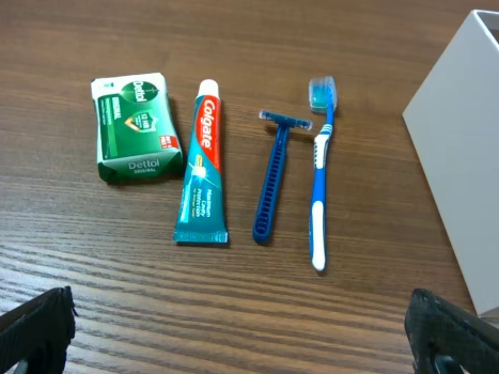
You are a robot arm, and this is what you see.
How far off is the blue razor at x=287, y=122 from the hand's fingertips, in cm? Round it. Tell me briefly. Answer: Looks like 21 cm.
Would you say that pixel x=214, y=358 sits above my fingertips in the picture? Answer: No.
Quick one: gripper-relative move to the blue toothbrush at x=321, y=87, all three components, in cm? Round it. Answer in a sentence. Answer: It needs 7 cm to the right, 1 cm up and 26 cm forward.
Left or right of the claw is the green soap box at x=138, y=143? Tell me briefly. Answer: Should be left.
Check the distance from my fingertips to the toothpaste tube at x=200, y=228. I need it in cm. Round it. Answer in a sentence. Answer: The fingertips are 13 cm from the toothpaste tube at x=200, y=228.
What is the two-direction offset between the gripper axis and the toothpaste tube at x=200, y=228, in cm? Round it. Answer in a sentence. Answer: Aligning the claw with the toothpaste tube at x=200, y=228 in gripper coordinates takes 3 cm to the left and 5 cm down.
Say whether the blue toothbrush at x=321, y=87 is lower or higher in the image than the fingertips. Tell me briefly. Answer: In the image, the blue toothbrush at x=321, y=87 appears higher than the fingertips.
